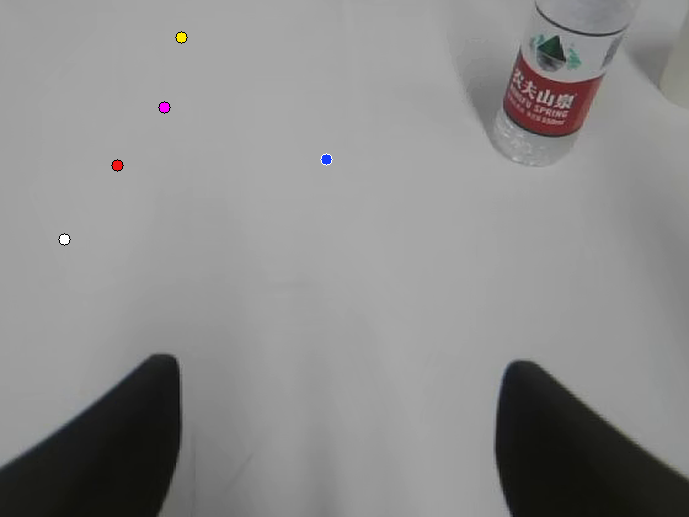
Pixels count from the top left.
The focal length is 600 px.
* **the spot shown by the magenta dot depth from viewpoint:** 50.4 cm
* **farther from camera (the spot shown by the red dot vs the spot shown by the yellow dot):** the spot shown by the yellow dot
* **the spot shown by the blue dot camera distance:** 46.6 cm
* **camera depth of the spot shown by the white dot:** 41.8 cm
